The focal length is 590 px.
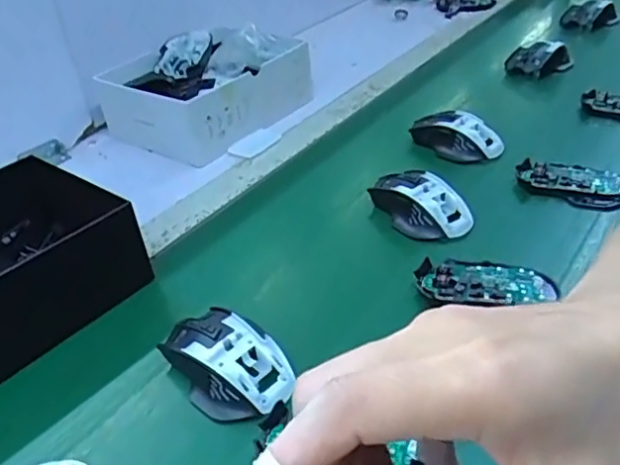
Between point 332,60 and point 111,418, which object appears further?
point 332,60

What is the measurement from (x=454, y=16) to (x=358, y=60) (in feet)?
0.849

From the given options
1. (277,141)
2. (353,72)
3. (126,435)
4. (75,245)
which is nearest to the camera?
(126,435)

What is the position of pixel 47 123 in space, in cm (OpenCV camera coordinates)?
(-38.2, -15.9, 85.0)

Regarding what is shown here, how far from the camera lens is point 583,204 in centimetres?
59.3

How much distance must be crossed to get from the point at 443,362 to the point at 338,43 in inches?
38.09

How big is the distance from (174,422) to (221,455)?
50mm

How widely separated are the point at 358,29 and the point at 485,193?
593mm

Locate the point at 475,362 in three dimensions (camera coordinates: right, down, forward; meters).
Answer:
(0.043, 0.034, 0.152)

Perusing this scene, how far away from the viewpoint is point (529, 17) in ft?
3.626

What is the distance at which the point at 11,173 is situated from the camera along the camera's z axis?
24.40 inches

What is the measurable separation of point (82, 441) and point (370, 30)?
905 mm

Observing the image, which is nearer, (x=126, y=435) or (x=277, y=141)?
(x=126, y=435)

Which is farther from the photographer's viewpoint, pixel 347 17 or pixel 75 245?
pixel 347 17

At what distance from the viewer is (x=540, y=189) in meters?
0.610

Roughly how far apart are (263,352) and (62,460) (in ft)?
0.503

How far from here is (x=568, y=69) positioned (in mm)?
867

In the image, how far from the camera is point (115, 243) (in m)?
0.520

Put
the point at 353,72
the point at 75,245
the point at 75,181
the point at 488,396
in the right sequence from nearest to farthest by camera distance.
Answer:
the point at 488,396
the point at 75,245
the point at 75,181
the point at 353,72

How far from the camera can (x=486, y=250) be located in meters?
0.539

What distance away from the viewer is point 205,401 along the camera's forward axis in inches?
16.74

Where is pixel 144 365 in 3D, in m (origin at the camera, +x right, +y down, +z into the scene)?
(-0.133, 0.107, 0.470)

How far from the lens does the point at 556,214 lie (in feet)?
1.937
